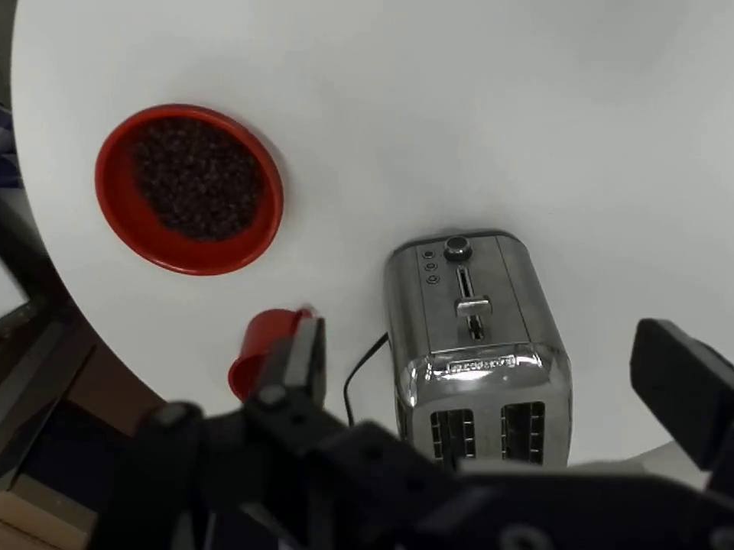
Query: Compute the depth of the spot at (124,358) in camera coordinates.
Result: about 706 mm
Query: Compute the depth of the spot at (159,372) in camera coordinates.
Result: about 716 mm
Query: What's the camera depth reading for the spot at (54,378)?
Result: about 1107 mm
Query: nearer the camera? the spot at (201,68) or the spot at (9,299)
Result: the spot at (201,68)
